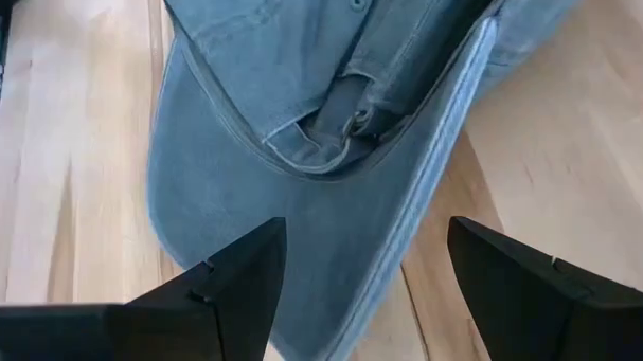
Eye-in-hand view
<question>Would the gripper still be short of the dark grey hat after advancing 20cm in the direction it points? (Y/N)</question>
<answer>N</answer>
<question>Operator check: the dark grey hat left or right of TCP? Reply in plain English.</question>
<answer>Left for the dark grey hat.</answer>
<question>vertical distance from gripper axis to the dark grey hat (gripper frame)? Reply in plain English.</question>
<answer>Target offset 4.2cm up.</answer>
